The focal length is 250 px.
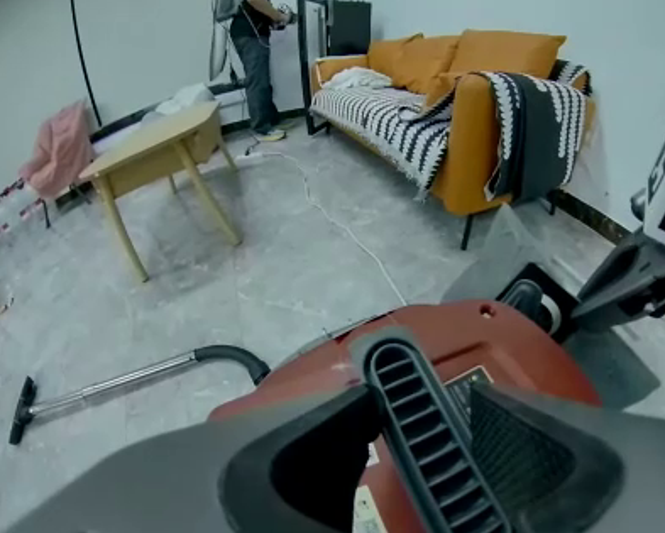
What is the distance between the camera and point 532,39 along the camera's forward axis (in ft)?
1.839

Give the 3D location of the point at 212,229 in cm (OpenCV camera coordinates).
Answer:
(-54.3, -16.2, 117.8)

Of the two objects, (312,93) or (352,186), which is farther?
(312,93)

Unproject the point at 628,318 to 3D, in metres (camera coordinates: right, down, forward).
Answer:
(0.226, 0.045, 0.112)

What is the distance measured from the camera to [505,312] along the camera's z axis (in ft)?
0.486

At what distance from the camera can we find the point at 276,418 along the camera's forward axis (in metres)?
0.071

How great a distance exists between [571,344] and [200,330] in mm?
879

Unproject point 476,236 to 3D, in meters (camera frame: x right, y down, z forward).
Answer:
(0.524, -0.117, 0.842)

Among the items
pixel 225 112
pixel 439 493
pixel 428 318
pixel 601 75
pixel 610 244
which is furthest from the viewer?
pixel 225 112

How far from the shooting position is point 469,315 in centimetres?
15.3

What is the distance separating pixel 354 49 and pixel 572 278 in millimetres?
2328

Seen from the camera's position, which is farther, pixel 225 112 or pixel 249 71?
pixel 225 112

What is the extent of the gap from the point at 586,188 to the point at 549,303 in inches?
43.13

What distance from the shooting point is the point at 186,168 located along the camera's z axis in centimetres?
84.6

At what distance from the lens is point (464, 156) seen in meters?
0.577

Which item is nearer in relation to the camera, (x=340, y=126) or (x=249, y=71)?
(x=340, y=126)

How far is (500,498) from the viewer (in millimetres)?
58

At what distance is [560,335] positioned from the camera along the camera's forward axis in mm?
185

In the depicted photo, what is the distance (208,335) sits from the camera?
0.757 m

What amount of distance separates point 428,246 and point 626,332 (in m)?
0.723

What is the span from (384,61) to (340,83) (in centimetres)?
34.4

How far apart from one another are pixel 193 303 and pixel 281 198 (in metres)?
0.639

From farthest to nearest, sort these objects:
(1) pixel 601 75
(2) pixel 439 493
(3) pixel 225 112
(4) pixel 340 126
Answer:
(3) pixel 225 112 > (4) pixel 340 126 > (1) pixel 601 75 > (2) pixel 439 493
